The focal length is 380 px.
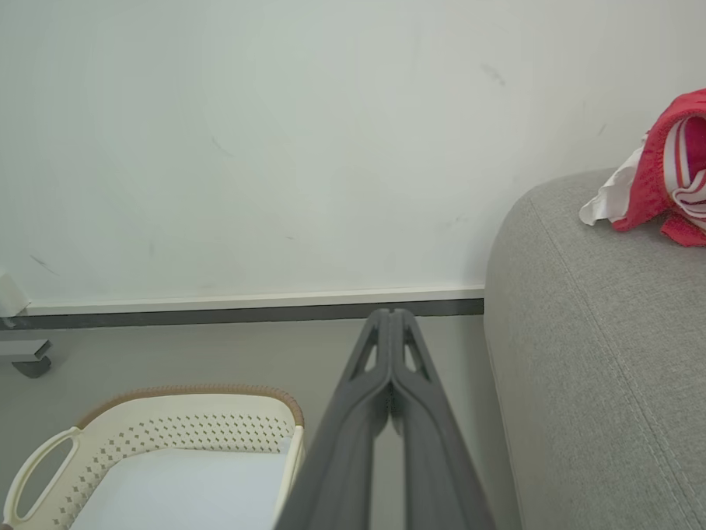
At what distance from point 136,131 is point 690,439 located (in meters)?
0.766

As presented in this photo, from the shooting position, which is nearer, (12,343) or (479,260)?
(479,260)

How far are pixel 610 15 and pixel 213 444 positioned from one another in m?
0.783

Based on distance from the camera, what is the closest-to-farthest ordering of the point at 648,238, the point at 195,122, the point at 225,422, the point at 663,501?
the point at 663,501
the point at 648,238
the point at 225,422
the point at 195,122

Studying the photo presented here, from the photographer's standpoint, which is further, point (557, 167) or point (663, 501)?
point (557, 167)

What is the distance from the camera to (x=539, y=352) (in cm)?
30.0

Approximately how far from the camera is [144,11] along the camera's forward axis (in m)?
0.554

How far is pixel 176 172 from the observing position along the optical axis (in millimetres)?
679

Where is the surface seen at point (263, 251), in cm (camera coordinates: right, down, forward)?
(-16.8, -2.4, 74.3)

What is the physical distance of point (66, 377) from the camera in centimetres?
79.4

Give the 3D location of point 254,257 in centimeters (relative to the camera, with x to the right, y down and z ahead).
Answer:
(-18.6, -1.4, 75.2)

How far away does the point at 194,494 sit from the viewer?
18.64 inches

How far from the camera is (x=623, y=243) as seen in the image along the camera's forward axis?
0.297 meters

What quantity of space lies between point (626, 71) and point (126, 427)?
826mm

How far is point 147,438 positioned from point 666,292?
632 millimetres

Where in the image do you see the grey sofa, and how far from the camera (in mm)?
(676, 361), 203 mm

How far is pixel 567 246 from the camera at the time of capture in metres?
0.335

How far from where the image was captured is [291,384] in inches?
26.57
